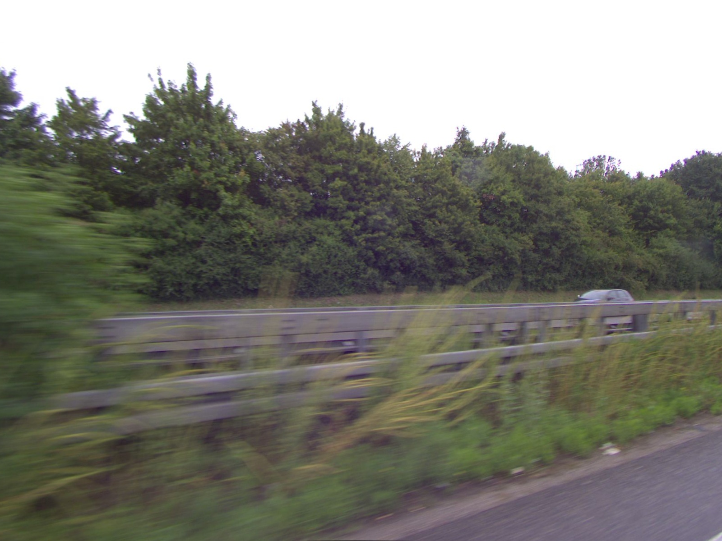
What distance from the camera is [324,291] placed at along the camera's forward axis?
29.5 m

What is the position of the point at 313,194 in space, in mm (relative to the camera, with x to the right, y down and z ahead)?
(-3381, -5274, 32014)

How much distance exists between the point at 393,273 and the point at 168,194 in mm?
15452

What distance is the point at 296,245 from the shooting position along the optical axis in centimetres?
2818

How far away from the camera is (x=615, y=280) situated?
46.0m

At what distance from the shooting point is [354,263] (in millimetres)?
30475

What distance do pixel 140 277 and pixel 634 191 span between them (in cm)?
6296

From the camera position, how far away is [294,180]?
30.5m

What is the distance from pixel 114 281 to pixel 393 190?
92.8 ft

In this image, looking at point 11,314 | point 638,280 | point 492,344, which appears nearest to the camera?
point 11,314

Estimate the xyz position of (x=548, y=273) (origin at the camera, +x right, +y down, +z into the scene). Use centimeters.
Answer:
(1713, 27, 4054)

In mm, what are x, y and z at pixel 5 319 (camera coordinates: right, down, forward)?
(-2124, 283, 2647)

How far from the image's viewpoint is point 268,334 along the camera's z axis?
3.09 metres

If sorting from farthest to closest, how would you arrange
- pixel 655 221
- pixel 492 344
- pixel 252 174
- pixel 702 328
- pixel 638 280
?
pixel 655 221, pixel 638 280, pixel 252 174, pixel 702 328, pixel 492 344

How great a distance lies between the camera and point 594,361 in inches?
185

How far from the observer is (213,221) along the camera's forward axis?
2516 centimetres

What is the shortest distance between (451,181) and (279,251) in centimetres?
1538

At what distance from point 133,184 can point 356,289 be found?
49.5 feet

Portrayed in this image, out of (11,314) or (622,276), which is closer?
(11,314)

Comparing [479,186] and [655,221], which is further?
[655,221]

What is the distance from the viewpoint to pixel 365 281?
104ft

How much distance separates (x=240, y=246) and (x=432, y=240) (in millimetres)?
15448

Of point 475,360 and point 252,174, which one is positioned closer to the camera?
point 475,360
